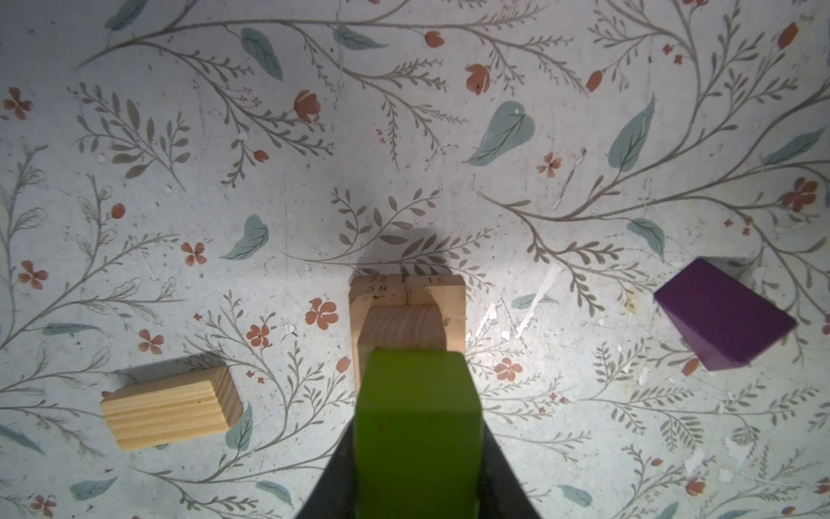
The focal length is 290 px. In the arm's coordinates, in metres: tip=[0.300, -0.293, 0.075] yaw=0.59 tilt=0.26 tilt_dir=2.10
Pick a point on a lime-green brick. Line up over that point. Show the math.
Lime-green brick: at (417, 431)
Going straight down, the gripper lands at: (413, 429)
Gap right in the picture ≈ 0.001 m
Gap up in the picture ≈ 0.020 m
Picture right, in the arm's axes = (cos(yaw), sin(yaw)) = (cos(0.59), sin(0.59)) = (0.831, 0.556)
Picture up, in the arm's axes = (-sin(yaw), cos(yaw)) = (-0.556, 0.831)
Move = gap right * picture right + gap up * picture up = 0.001 * (0.831, 0.556) + 0.020 * (-0.556, 0.831) = (-0.010, 0.017) m
Target = tip + move = (0.300, -0.293) + (-0.010, 0.017) = (0.290, -0.276) m
Length of the move = sqrt((-0.010)^2 + 0.017^2) = 0.01972 m
Lined up before the move (within 0.02 m)? 0.01972 < 0.02, so yes
